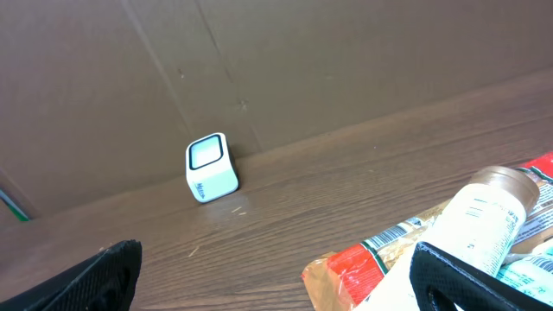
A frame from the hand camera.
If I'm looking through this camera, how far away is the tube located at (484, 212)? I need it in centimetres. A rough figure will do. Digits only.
22

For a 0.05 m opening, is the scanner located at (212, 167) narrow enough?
no

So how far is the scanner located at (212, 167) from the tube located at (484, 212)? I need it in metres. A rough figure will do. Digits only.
0.42

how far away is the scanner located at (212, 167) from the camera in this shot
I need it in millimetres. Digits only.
530

